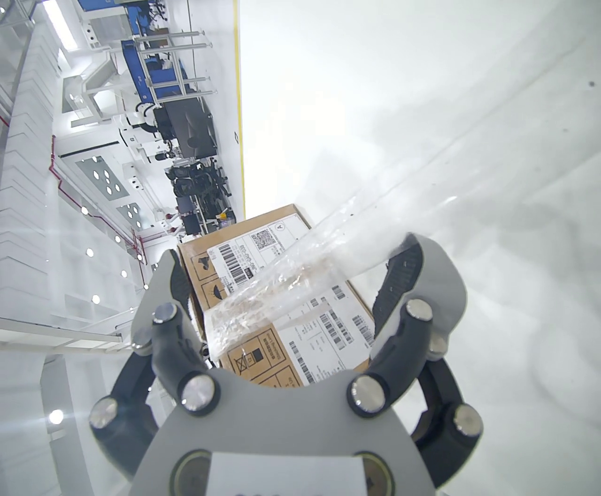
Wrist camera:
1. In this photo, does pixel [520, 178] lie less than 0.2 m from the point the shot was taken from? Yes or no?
yes
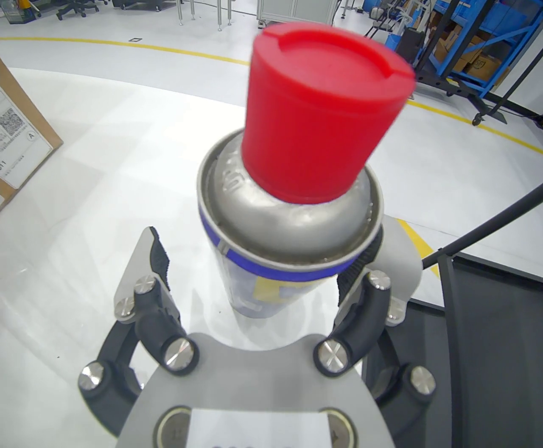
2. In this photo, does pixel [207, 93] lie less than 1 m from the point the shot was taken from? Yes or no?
no
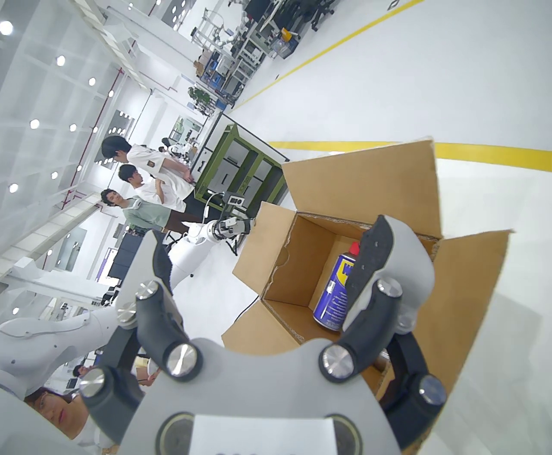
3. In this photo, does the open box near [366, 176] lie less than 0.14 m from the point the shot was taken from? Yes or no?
no
